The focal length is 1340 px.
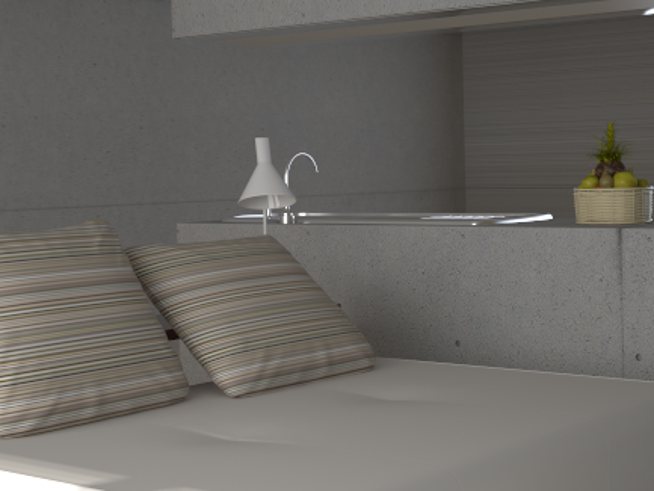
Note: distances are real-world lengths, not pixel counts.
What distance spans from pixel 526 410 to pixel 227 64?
15.7 feet

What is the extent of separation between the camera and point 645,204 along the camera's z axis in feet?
18.7

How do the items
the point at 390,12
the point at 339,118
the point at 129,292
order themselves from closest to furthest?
the point at 129,292 < the point at 390,12 < the point at 339,118

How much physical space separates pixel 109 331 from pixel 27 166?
3.27 m

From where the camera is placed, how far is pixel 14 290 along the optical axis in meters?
4.07

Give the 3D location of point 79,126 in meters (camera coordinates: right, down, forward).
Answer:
(-1.40, -0.68, 7.54)

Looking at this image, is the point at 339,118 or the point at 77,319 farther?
the point at 339,118

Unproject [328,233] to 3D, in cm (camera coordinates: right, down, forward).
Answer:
(1, -6, 628)

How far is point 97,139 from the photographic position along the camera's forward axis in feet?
25.1

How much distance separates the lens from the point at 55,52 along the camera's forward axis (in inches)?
291

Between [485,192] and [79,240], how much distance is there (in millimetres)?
6476

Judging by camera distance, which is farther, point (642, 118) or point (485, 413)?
point (642, 118)

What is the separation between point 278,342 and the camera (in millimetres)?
4653

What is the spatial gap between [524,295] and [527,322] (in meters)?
0.11

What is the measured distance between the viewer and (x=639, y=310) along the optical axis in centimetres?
530

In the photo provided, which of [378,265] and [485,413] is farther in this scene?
[378,265]

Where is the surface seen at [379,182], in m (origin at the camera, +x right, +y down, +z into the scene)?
(0.39, -0.47, 9.75)

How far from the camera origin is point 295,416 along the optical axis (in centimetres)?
414

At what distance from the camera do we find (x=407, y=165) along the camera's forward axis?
32.8ft

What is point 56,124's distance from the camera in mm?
7414

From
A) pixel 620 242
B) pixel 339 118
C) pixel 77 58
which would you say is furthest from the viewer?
pixel 339 118

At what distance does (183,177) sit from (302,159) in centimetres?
115

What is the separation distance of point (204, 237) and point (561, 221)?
1835mm
